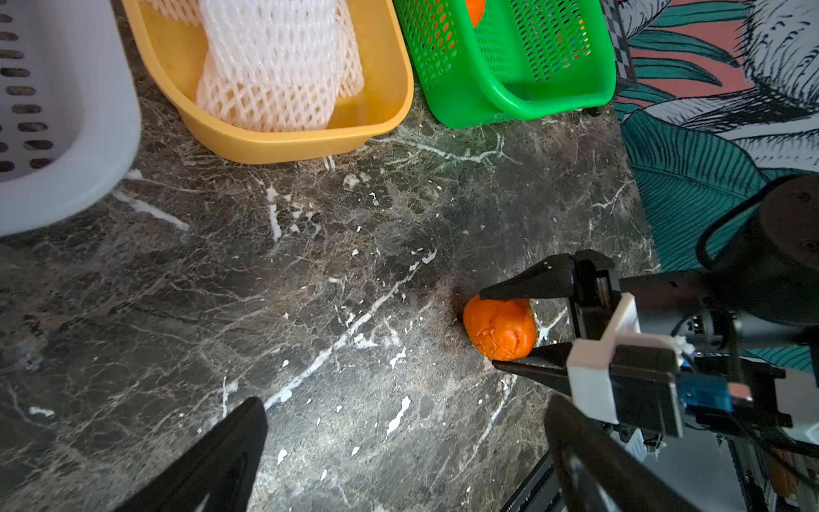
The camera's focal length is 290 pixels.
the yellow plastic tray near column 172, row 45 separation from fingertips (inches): 10
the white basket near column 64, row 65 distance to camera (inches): 4
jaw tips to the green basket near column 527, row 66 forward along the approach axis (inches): 16
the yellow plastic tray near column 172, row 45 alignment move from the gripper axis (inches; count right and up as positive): [-6, 5]
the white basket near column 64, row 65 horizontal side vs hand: left
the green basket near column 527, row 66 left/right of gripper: right
